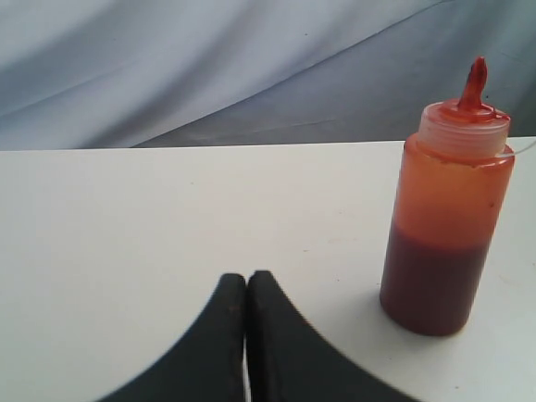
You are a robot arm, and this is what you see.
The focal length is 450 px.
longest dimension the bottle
The maximum extent of the bottle is roughly 20.4 cm.
